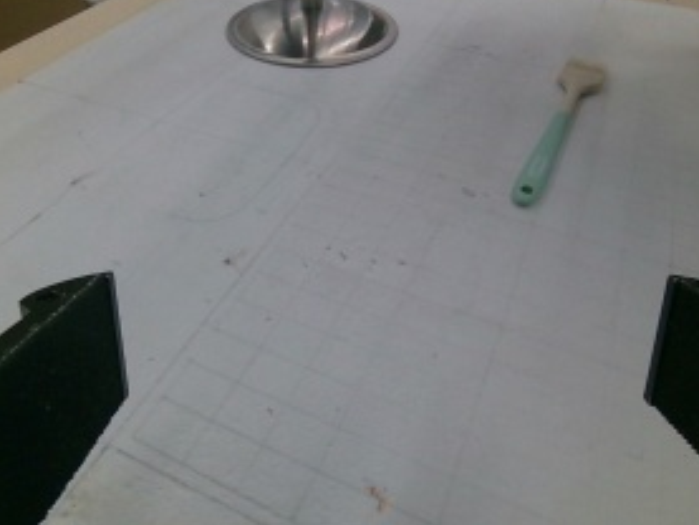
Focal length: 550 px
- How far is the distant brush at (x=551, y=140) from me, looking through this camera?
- Around 367 millimeters
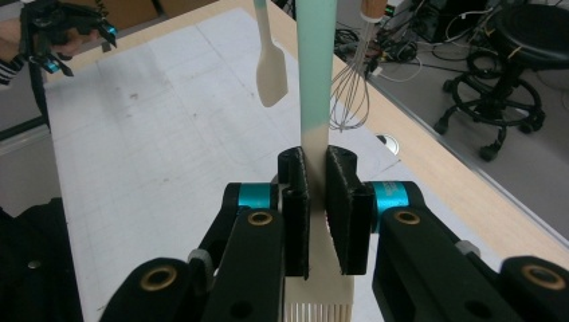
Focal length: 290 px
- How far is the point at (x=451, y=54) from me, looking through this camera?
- Around 1553 millimeters
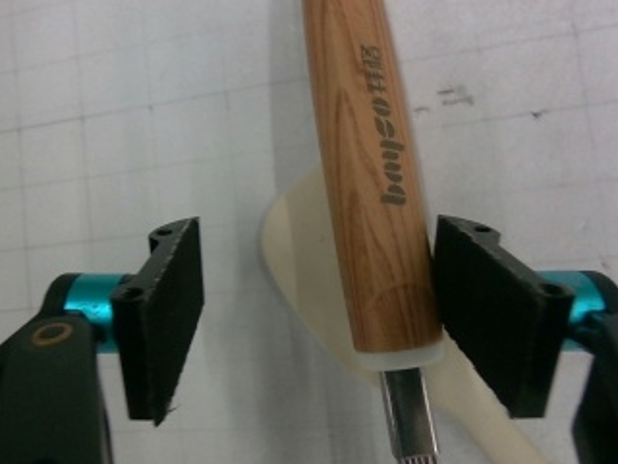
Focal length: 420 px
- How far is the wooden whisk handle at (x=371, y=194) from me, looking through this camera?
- Around 95 millimeters
